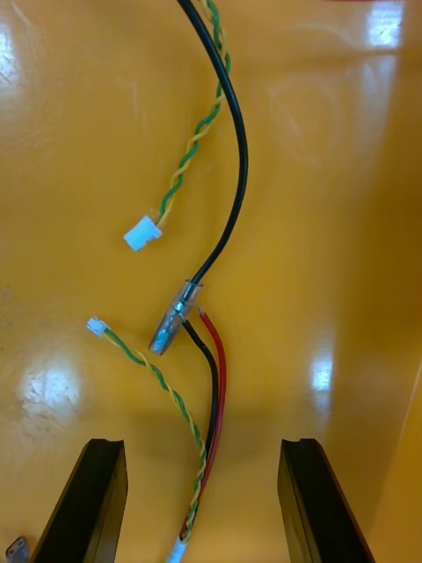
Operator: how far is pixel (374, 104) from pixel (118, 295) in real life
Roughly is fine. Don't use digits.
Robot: eight centimetres
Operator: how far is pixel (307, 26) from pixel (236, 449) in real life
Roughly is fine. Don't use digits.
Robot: twelve centimetres
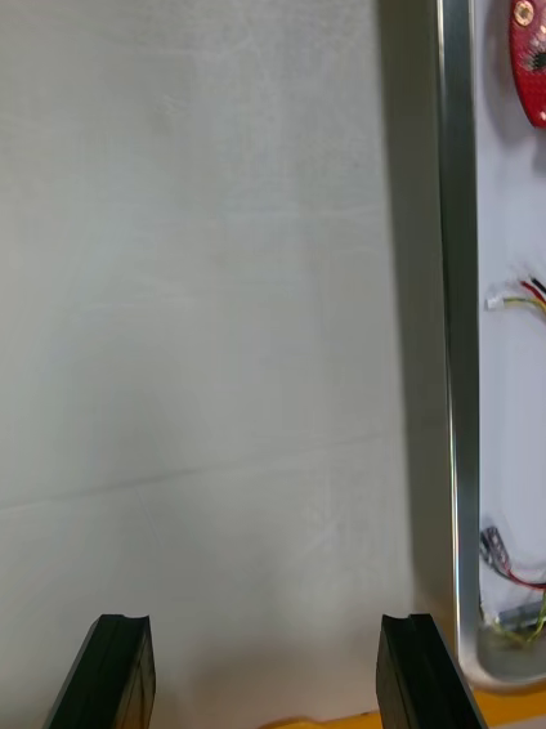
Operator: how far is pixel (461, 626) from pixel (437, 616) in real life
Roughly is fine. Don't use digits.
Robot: three centimetres
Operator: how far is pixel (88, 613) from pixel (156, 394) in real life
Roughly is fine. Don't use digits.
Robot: eleven centimetres
